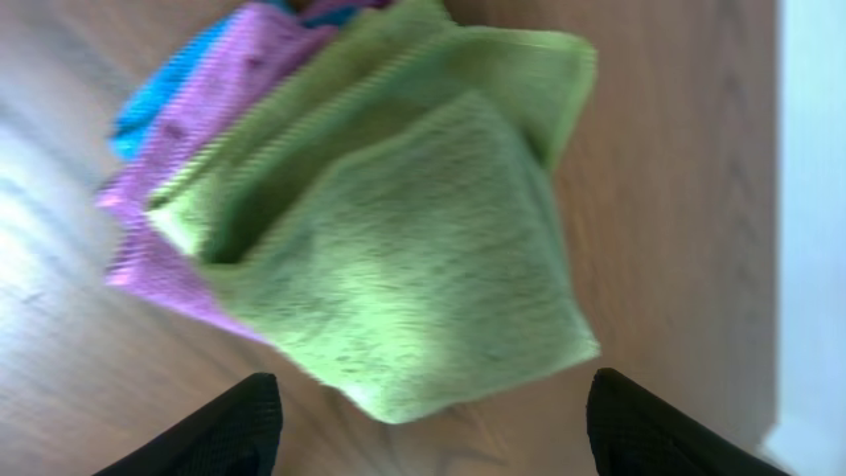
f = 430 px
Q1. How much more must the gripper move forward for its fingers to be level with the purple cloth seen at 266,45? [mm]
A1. Approximately 92 mm.

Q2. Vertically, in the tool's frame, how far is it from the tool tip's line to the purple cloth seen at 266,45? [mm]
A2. Up: 67 mm.

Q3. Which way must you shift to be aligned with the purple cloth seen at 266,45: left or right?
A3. Left.

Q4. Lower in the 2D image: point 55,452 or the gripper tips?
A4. Point 55,452.

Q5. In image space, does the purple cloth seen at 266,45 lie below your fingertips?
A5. No.

